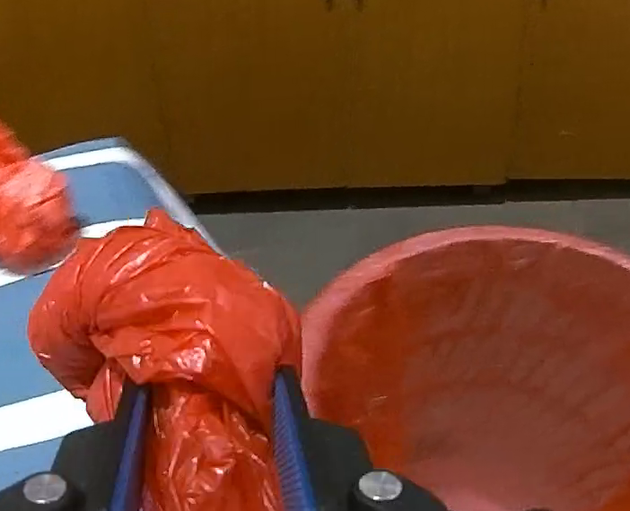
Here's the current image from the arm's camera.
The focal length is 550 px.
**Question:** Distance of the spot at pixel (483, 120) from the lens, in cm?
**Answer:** 111.8 cm

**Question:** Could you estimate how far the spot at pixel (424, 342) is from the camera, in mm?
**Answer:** 363 mm

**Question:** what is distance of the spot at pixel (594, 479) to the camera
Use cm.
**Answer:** 35.5 cm

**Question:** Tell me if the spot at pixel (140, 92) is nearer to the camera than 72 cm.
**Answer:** no

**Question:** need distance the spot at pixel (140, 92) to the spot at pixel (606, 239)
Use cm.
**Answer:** 106.8 cm

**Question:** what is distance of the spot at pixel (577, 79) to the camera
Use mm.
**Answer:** 1055 mm

